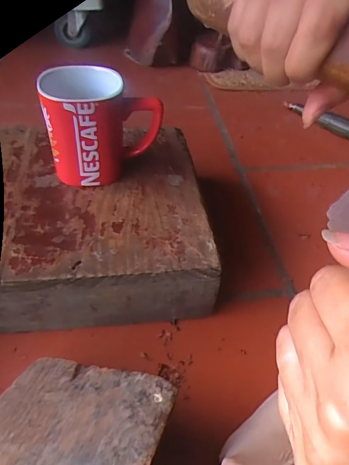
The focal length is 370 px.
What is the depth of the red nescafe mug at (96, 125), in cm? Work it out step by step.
Edges: (41, 112), (163, 112)
Actual size: about 12.0 cm
Size in the image = 163 - 41 = 122 px
Distance = focal length * actual size / size in the image = 370 * 12.0 / 122 = 36.4 cm
